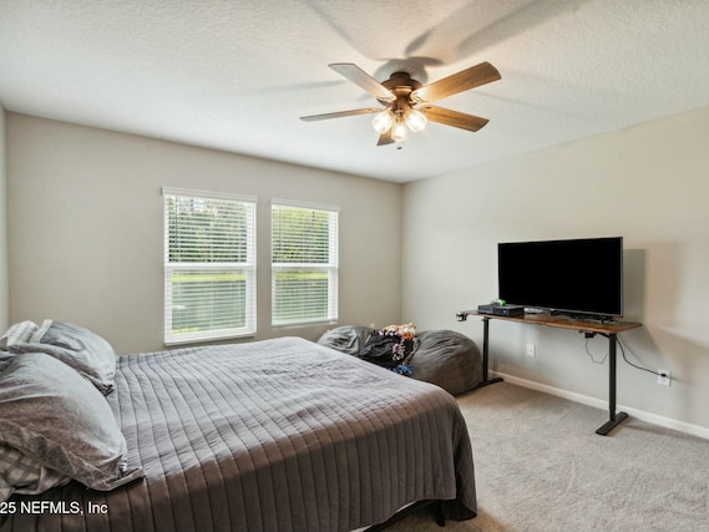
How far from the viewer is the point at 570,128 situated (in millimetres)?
3091

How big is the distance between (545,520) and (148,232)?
3726 millimetres

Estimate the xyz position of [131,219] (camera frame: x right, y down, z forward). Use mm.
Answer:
(-2035, -423, 3455)

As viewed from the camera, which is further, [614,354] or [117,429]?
[614,354]

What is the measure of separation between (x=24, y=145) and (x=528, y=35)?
3.71m

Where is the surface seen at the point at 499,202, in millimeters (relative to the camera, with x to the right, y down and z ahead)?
(1624, -710, 4038)

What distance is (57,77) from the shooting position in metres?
2.42

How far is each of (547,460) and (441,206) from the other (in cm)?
311

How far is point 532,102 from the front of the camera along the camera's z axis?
2.59 metres

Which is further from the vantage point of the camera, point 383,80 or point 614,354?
point 614,354

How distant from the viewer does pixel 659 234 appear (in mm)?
2870

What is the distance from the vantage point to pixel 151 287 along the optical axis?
3.54 m

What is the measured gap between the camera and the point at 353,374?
7.18 feet

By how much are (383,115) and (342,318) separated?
10.00 feet

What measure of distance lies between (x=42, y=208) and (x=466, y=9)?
3445 millimetres

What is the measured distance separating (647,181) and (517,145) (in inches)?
44.1

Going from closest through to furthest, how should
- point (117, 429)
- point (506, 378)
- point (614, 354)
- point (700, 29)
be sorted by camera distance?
point (117, 429) < point (700, 29) < point (614, 354) < point (506, 378)

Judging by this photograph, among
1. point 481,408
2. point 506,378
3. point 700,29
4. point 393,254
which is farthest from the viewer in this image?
point 393,254

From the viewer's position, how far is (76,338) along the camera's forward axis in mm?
2161

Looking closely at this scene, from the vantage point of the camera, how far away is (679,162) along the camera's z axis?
2.77 meters

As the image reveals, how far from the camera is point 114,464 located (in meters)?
1.18

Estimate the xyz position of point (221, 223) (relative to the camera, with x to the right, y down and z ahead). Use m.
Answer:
(-1.39, -0.44, 3.91)

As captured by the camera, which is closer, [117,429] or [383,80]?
[117,429]
